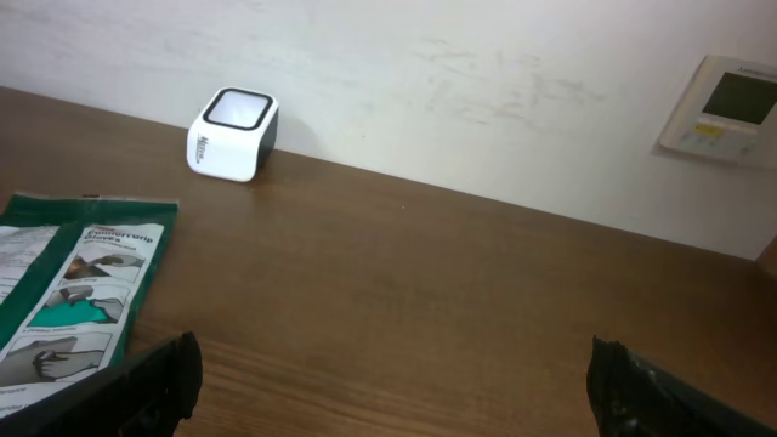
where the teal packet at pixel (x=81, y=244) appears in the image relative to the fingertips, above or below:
Above.
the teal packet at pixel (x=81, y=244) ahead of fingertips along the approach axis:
220 millimeters.
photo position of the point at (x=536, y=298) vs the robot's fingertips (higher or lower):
Higher.
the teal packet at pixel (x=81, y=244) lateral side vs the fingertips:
Left.
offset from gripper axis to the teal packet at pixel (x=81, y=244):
Left 261 millimeters, then down 89 millimeters.
